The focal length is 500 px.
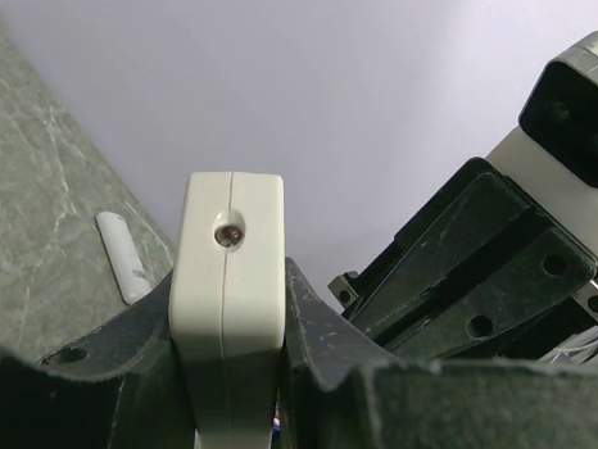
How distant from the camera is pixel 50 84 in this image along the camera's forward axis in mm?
804

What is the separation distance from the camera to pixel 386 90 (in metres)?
0.78

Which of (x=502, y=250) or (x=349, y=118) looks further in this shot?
(x=349, y=118)

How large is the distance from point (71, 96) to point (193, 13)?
9.76 inches

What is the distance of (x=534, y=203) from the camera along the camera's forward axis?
0.19 meters

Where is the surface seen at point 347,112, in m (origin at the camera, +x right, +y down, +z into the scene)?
(0.074, -0.176, 0.786)

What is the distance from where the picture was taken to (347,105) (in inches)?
30.84

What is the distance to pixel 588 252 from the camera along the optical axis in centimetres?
18.2

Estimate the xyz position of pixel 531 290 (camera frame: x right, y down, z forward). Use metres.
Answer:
(0.079, 0.022, 0.177)

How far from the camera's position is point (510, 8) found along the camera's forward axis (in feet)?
2.43

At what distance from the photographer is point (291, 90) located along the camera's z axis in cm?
78.3

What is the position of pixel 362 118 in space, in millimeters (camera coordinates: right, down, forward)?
(98, -165, 786)

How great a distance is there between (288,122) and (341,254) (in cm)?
23.2

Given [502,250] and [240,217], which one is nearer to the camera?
[240,217]

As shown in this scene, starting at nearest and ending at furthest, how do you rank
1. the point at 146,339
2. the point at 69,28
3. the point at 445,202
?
the point at 146,339 → the point at 445,202 → the point at 69,28

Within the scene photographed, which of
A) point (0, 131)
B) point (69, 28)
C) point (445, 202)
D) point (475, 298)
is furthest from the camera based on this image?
point (69, 28)

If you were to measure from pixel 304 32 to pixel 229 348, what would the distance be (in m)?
0.75

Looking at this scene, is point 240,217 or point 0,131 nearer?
point 240,217

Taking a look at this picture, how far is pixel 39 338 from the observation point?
0.44m

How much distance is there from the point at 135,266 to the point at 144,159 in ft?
0.87

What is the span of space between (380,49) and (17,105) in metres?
0.53

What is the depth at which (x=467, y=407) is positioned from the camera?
0.03 meters
